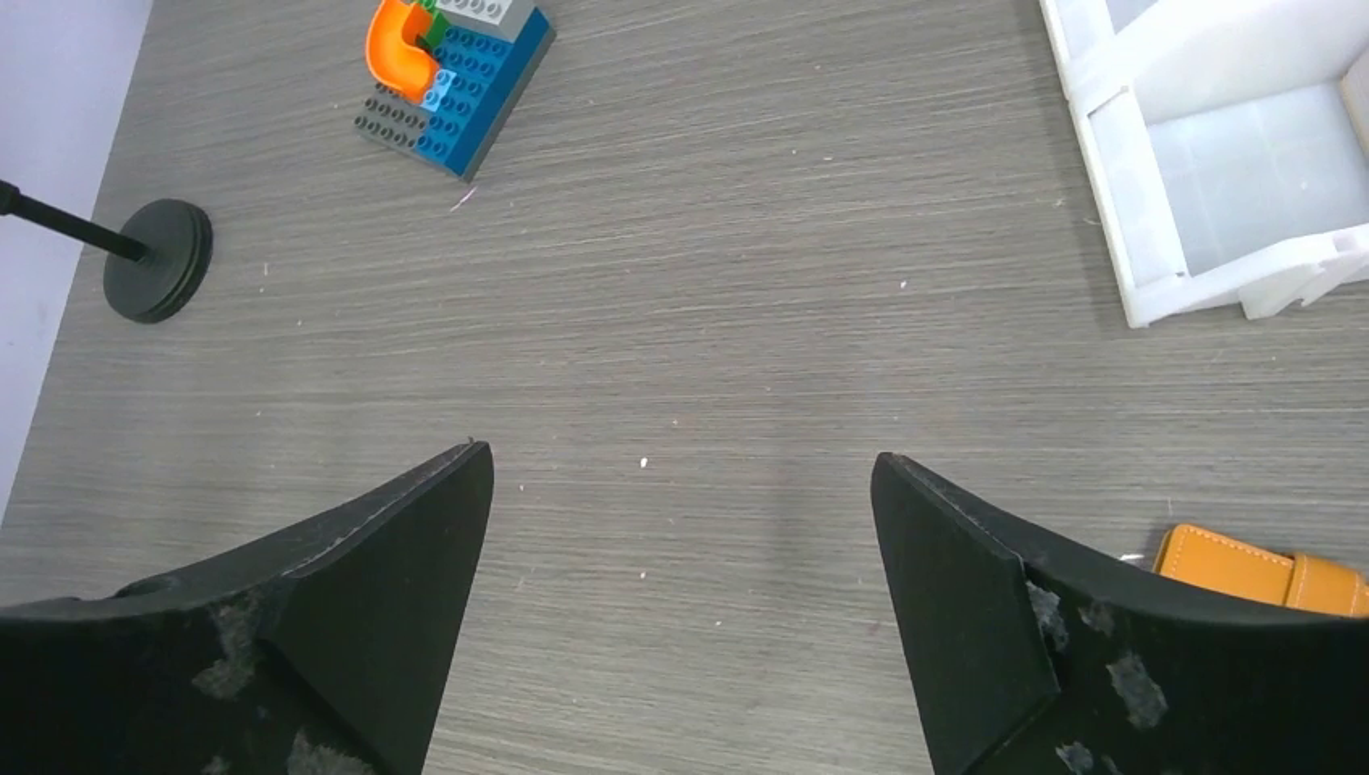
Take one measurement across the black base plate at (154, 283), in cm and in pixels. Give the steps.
True size ≈ 10.5 cm
Opposite edges: (129, 319), (187, 203)
Size in pixels = √((187 − 129)² + (319 − 203)²) = 130 px
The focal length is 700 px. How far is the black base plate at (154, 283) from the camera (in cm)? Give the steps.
Distance = focal length × true size ÷ size in pixels = 700 × 10.5 ÷ 130 = 56.5 cm
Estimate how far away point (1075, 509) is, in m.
0.321
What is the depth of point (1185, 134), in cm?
34.1
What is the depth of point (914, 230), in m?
0.378
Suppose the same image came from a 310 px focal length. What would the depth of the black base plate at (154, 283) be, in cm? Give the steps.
Distance = focal length × true size ÷ size in pixels = 310 × 10.5 ÷ 130 = 25.0 cm
